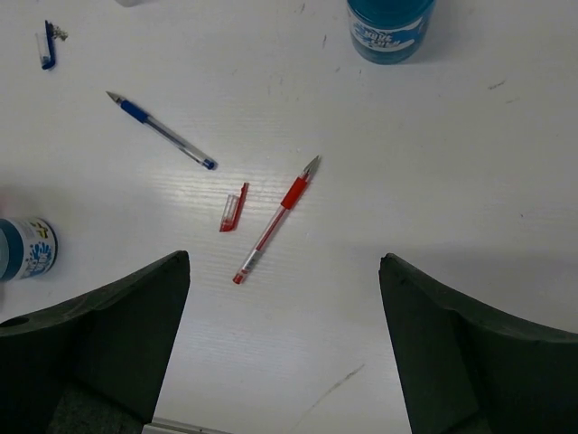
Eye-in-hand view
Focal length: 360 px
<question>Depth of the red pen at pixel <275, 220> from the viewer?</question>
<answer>Approximately 0.318m</answer>
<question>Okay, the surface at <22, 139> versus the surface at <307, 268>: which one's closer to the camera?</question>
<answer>The surface at <307, 268></answer>
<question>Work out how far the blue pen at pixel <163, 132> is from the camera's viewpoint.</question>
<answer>Approximately 0.340m</answer>
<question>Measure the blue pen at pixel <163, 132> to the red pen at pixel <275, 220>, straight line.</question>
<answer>Approximately 0.140m</answer>
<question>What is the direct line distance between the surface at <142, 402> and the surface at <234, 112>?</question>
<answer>Approximately 0.269m</answer>
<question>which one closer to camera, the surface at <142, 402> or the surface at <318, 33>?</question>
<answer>The surface at <142, 402></answer>
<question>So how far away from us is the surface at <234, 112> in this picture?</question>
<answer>Approximately 0.328m</answer>
